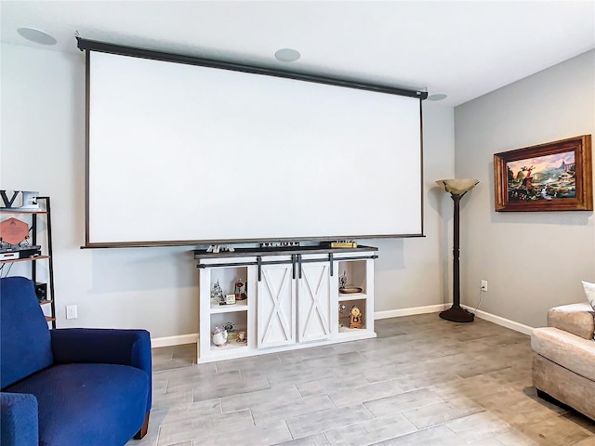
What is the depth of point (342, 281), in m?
3.676
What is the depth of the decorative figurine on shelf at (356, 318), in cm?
345.1
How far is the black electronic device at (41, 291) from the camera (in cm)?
262.7
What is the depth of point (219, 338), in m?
2.926
